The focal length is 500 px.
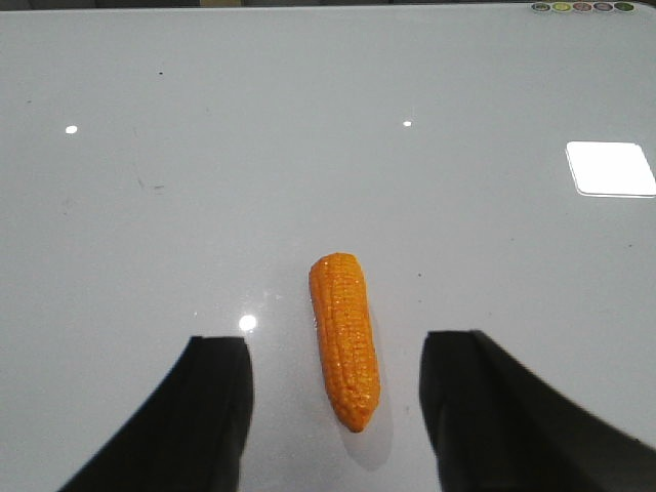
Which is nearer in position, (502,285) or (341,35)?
(502,285)

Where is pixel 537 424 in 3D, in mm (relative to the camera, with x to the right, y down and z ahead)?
(32, 29, 77)

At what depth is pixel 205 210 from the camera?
494 mm

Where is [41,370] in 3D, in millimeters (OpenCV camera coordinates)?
(-216, 104, 390)

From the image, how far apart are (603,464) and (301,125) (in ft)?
1.749

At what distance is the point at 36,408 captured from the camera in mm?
370

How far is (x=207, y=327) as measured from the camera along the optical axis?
1.338 feet

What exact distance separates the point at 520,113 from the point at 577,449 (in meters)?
0.555

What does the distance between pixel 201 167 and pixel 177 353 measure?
0.711 ft

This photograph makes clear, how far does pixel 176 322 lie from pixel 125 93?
0.355m

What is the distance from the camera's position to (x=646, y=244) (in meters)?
0.440

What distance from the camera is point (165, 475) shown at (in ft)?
0.235

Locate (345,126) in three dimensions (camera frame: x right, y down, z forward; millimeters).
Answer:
(24, -121, 569)

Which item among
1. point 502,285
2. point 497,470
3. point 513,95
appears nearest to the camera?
point 497,470

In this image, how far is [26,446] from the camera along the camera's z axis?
0.354 meters

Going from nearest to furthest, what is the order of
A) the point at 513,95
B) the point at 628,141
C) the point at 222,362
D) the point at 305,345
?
1. the point at 222,362
2. the point at 305,345
3. the point at 628,141
4. the point at 513,95

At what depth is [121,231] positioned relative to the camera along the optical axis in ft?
1.577

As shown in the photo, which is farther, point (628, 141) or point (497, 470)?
point (628, 141)

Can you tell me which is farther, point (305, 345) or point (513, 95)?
point (513, 95)

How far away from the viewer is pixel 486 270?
43.1 centimetres

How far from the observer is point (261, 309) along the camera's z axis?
1.369 feet

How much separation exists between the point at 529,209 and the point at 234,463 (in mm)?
439
